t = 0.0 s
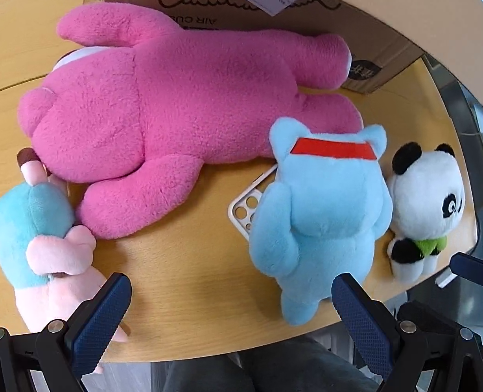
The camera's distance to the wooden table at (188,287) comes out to 25 centimetres.
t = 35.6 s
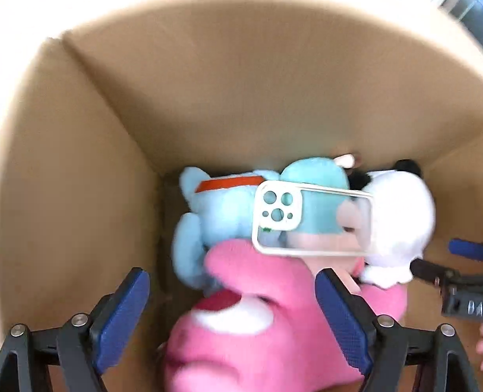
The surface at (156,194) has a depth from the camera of 26 centimetres.
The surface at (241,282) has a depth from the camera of 18 centimetres.
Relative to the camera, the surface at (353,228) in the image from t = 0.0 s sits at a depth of 20 centimetres.
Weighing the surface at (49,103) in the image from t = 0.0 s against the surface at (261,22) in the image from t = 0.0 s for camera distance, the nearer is the surface at (49,103) in the image from t = 0.0 s.
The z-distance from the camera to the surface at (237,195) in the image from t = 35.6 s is 23 centimetres.
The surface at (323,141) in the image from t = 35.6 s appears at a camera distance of 24 centimetres.
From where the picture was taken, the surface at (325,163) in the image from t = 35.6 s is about 26 centimetres away.
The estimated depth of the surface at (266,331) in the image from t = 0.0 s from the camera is 26 centimetres.
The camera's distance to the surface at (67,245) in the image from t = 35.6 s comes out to 10 centimetres.
